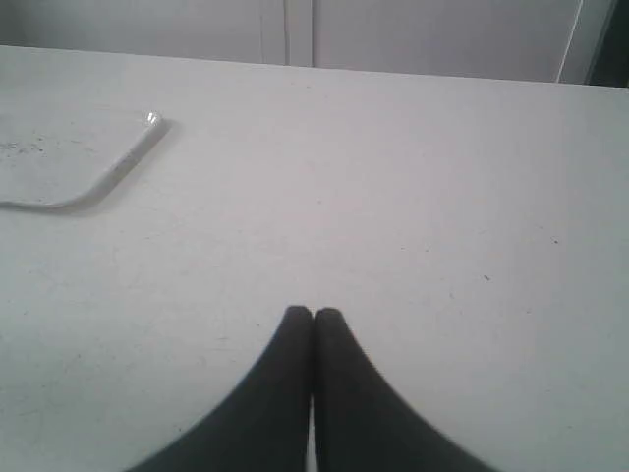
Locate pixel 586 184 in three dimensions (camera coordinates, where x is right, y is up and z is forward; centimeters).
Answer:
(25.4, 2.9, 45.4)

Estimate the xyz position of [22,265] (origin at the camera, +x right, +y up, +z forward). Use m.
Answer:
(-0.220, -0.037, 0.370)

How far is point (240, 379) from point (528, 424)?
0.534 ft

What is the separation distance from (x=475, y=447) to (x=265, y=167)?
31.2 centimetres

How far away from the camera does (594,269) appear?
1.190ft

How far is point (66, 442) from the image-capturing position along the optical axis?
0.847ft

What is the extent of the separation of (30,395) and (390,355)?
0.212 meters

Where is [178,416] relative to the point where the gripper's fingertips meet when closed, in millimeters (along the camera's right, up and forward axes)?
(-74, -79, 150)

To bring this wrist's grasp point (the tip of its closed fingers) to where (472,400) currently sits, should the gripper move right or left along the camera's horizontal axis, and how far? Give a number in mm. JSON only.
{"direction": "right", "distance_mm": 91}

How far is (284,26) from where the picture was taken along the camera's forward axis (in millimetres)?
1115

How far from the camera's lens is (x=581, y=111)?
57.8 cm

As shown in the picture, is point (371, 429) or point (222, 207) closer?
point (371, 429)

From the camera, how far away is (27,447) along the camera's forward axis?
0.256 metres

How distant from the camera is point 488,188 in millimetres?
449

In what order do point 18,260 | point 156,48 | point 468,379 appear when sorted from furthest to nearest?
point 156,48 > point 18,260 > point 468,379

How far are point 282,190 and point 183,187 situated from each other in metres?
0.093

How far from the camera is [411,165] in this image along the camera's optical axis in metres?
0.483

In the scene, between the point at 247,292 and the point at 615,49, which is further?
the point at 615,49

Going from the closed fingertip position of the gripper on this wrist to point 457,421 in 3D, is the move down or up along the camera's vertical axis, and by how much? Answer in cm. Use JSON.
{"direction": "down", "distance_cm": 8.0}

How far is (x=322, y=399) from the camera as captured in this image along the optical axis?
0.285ft

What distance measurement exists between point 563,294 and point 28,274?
15.20 inches

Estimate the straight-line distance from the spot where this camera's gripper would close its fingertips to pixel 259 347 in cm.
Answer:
19.7

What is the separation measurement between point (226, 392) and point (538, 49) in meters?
1.002

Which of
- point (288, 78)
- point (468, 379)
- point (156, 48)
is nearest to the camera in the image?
point (468, 379)

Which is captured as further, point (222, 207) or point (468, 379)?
point (222, 207)

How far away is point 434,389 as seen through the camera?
28.3 cm

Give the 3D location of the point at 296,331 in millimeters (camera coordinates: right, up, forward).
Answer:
(-3, -24, 102)
